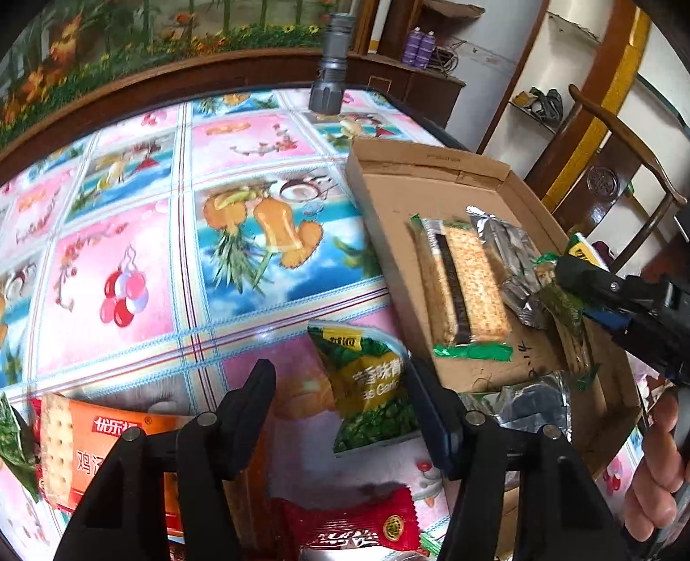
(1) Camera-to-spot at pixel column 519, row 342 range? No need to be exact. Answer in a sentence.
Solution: The spot at pixel column 519, row 342 appears at a camera distance of 6 inches.
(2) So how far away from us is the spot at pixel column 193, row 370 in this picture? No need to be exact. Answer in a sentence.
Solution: Judging by eye, the spot at pixel column 193, row 370 is 5 inches from the camera.
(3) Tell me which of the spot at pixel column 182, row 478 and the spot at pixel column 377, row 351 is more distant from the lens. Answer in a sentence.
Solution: Of the pair the spot at pixel column 182, row 478 and the spot at pixel column 377, row 351, the one farther out is the spot at pixel column 377, row 351.
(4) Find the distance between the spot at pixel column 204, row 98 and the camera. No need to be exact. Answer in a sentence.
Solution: In camera coordinates, the spot at pixel column 204, row 98 has a depth of 12 inches.
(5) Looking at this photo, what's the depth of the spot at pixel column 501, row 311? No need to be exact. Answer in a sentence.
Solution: The z-distance from the camera to the spot at pixel column 501, row 311 is 6 inches.
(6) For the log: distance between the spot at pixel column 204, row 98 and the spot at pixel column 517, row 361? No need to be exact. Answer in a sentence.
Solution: The spot at pixel column 517, row 361 lies at a distance from the spot at pixel column 204, row 98 of about 20 inches.
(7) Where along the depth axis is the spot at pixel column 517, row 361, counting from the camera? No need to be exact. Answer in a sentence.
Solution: The scene depth at the spot at pixel column 517, row 361 is 6 inches.
